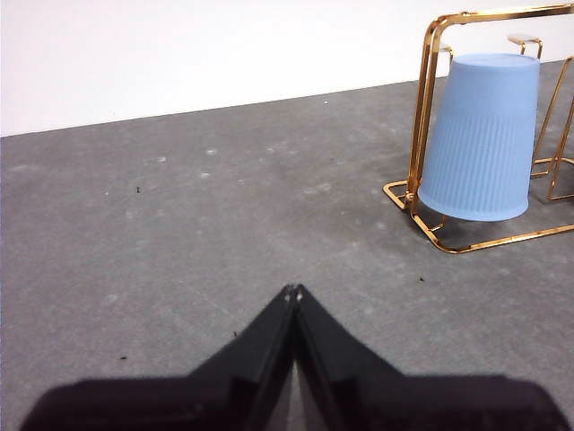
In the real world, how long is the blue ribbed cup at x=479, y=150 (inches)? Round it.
5 inches
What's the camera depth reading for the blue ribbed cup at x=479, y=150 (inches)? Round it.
11 inches
